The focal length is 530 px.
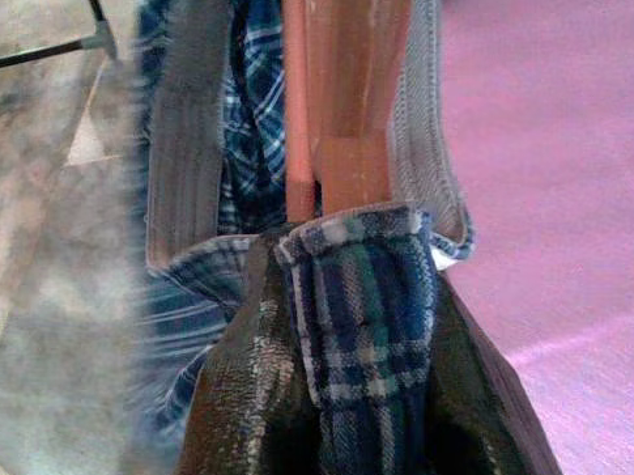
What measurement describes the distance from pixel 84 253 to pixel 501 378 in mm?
826

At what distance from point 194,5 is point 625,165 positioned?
9.55 inches

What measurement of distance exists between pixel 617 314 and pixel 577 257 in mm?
32

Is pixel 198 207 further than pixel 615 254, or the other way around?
pixel 615 254

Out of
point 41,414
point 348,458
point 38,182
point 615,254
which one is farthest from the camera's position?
point 38,182

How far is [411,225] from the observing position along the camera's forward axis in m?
0.062

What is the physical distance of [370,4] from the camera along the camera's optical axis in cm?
6.5

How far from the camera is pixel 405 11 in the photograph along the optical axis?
0.066 meters

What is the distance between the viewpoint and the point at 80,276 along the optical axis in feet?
2.556

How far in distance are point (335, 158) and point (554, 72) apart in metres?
0.292

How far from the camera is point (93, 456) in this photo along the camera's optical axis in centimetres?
66.3

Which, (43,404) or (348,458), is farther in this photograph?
(43,404)

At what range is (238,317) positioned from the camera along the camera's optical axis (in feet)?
0.235

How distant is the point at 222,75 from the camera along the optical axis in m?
0.170

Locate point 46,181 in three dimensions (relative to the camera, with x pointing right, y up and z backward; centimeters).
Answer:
(-45.2, 9.4, -85.7)

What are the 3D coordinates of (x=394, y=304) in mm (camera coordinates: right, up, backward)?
(9, -8, -61)

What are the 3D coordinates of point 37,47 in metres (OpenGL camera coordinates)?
(-0.543, 0.369, -0.994)

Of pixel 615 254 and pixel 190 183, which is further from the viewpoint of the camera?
pixel 615 254

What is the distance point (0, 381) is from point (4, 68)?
60.5 centimetres

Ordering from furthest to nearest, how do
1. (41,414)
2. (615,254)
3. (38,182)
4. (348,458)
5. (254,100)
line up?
1. (38,182)
2. (41,414)
3. (615,254)
4. (254,100)
5. (348,458)

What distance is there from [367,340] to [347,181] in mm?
23

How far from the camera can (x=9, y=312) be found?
2.460 ft

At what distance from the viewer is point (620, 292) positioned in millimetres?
264
